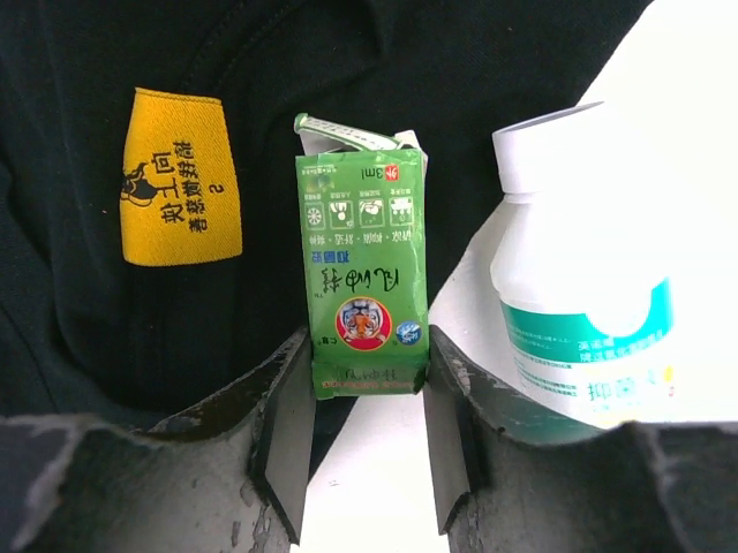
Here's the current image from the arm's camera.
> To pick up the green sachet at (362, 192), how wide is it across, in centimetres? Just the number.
3.1
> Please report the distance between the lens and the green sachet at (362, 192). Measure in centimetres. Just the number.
11.1
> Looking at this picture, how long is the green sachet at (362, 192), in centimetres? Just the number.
7.1
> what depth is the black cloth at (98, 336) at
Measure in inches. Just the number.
5.1
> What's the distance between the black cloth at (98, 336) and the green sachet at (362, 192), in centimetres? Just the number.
8.9
